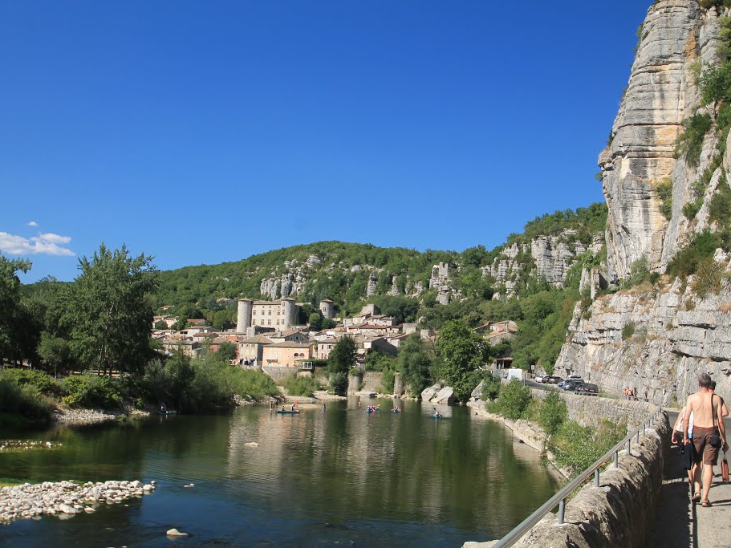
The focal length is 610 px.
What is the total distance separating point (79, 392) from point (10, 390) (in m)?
5.96

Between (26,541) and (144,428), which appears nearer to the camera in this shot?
(26,541)

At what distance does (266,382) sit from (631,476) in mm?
61890

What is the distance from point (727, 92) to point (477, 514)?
87.1 feet

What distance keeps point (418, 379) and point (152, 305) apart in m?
36.7

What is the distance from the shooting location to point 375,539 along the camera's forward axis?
55.3 feet

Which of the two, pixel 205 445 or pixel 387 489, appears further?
pixel 205 445

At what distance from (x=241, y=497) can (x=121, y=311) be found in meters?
28.7

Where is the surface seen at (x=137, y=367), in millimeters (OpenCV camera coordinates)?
(-17652, 7212, 47636)

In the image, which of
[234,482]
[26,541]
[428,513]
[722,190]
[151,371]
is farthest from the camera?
[151,371]

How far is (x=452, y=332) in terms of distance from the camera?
237 ft

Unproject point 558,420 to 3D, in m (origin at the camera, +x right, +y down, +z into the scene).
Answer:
(10.27, 7.80, 32.53)

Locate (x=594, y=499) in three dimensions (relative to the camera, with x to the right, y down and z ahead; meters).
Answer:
(2.20, 2.17, 5.88)

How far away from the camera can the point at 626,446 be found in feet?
29.8

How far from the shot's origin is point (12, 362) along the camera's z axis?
2016 inches

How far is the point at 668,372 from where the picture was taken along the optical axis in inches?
1110

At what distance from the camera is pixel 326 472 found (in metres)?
26.3

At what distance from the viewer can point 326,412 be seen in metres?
55.8

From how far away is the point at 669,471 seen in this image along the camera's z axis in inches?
425

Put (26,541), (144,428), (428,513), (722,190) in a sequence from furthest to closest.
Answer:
1. (144,428)
2. (722,190)
3. (428,513)
4. (26,541)

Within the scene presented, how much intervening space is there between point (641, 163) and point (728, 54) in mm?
8409

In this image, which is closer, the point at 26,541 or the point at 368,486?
the point at 26,541

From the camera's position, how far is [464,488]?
23525 mm
